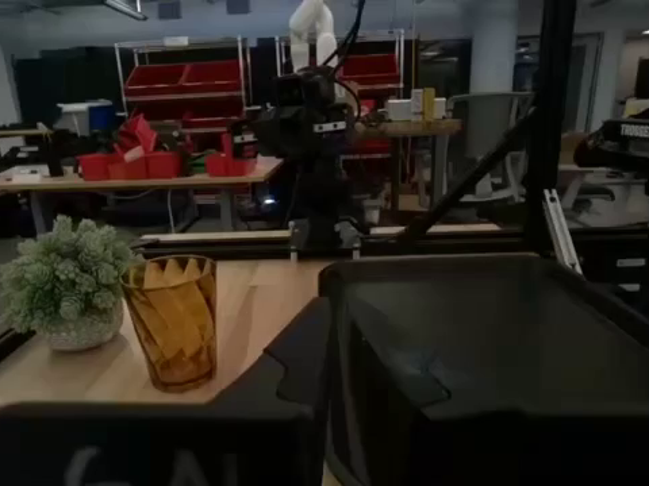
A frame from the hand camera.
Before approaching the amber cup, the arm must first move 4.9 inches to the left and 6.8 inches down.
